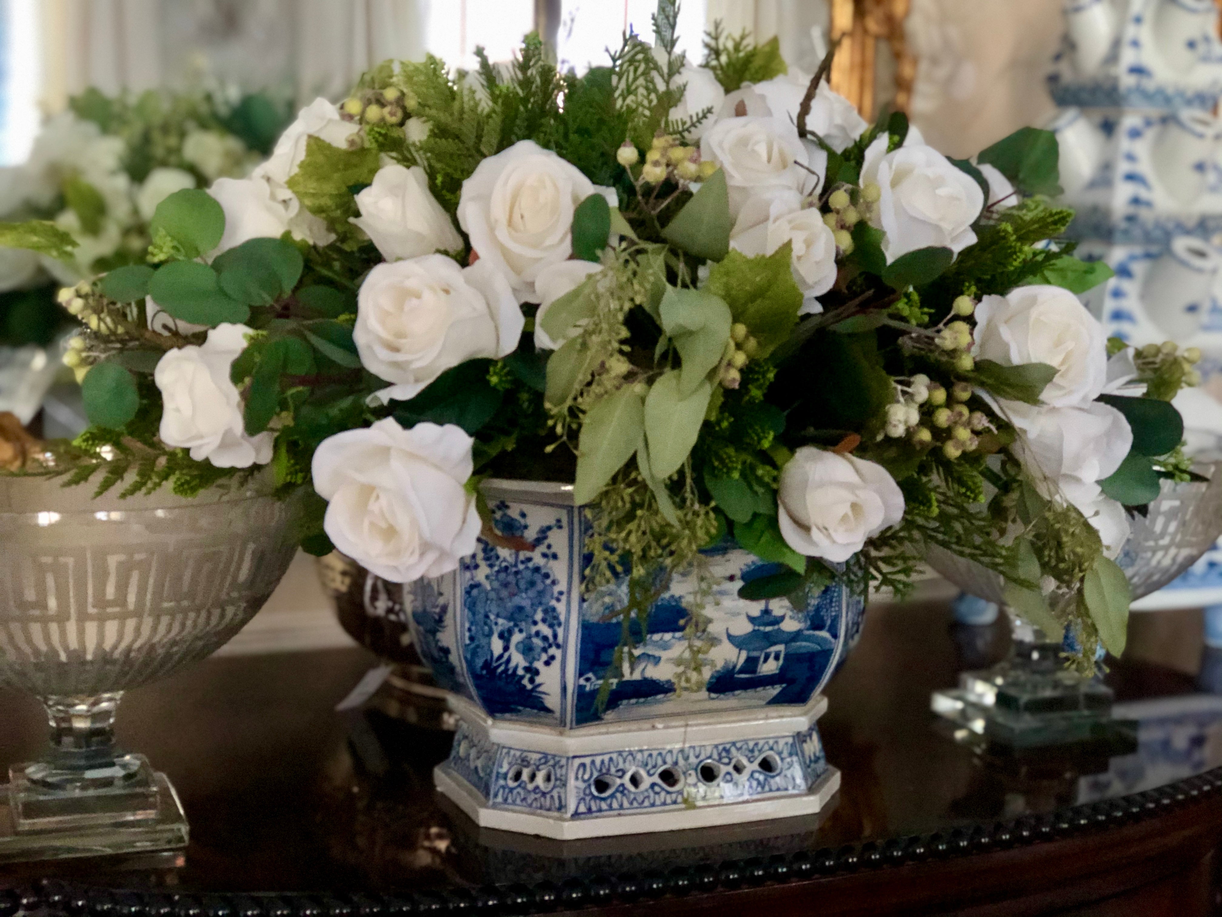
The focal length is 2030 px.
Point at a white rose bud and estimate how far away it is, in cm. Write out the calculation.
Position in the image: (432, 320)
Edge pixels: (356, 341), (515, 298)
Size in pixels = sqrt((515 - 356)^2 + (341 - 298)^2) = 165 px
Actual size ≈ 8.6 cm
Depth = focal length * actual size / size in pixels = 2030 * 8.6 / 165 = 105.8 cm
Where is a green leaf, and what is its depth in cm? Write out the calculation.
Position in the image: (607, 440)
Edge pixels: (578, 503), (633, 387)
Size in pixels = sqrt((633 - 578)^2 + (503 - 387)^2) = 128 px
Actual size ≈ 6.7 cm
Depth = focal length * actual size / size in pixels = 2030 * 6.7 / 128 = 106.3 cm
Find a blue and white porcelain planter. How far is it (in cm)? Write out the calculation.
Position in the image: (642, 719)
Edge pixels: (414, 638), (818, 734)
Size in pixels = sqrt((818 - 414)^2 + (734 - 638)^2) = 415 px
Actual size ≈ 25.3 cm
Depth = focal length * actual size / size in pixels = 2030 * 25.3 / 415 = 123.8 cm
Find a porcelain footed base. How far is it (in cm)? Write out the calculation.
Position in the image: (639, 773)
Edge pixels: (434, 780), (833, 769)
Size in pixels = sqrt((833 - 434)^2 + (780 - 769)^2) = 399 px
Actual size ≈ 24.6 cm
Depth = focal length * actual size / size in pixels = 2030 * 24.6 / 399 = 125.2 cm
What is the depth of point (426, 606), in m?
1.269
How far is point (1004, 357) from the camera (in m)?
1.140
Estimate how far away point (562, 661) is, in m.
1.206
